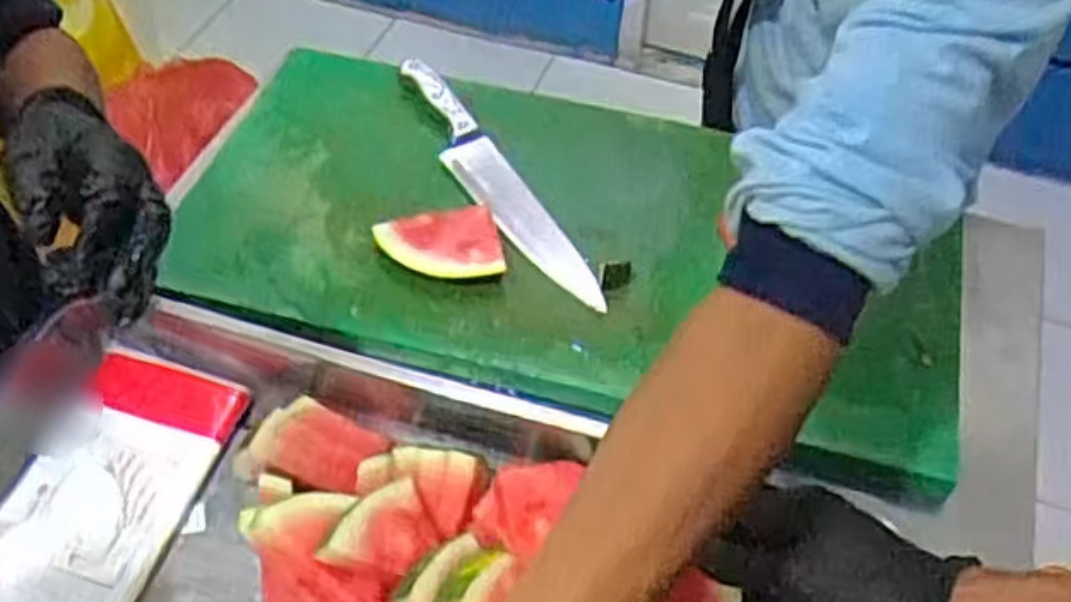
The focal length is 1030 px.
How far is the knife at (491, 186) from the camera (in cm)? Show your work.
Edge pixels: (405, 59), (605, 313)
True span across the view ≈ 25.9 cm
Span in the image = √((605 - 405)² + (313 - 59)²) = 323 px
Depth = focal length × true span / span in the image = 1030 × 25.9 / 323 = 82.6 cm
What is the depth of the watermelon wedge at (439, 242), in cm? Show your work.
Edge pixels: (378, 247), (497, 228)
True span across the view ≈ 9.1 cm
Span in the image = √((497 - 378)² + (247 - 228)²) = 121 px
Depth = focal length × true span / span in the image = 1030 × 9.1 / 121 = 77.5 cm
